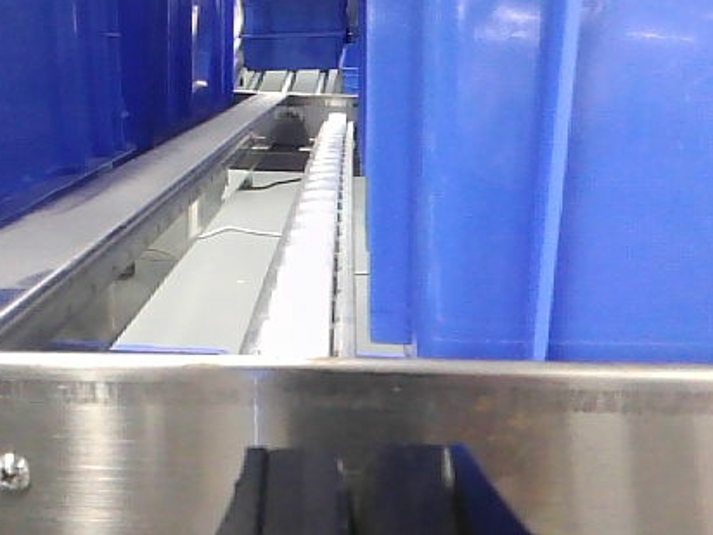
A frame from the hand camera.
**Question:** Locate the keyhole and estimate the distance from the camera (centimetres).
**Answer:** not in this picture

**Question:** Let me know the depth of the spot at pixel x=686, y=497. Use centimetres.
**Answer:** 20.6

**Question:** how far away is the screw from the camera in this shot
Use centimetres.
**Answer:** 20.1

